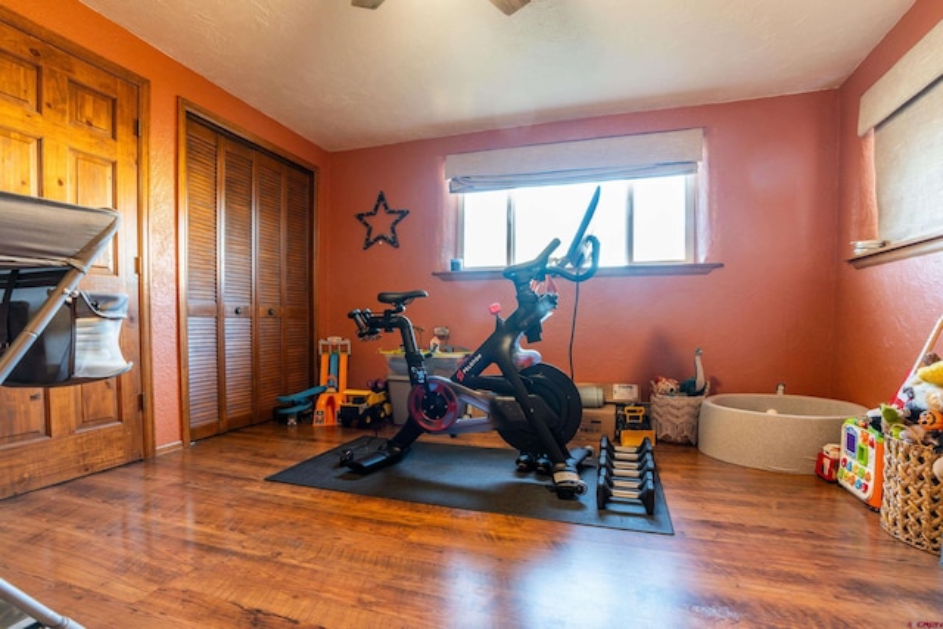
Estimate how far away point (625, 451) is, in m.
2.342
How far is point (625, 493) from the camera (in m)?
1.808
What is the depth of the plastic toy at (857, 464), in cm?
182.2
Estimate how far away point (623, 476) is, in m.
1.993
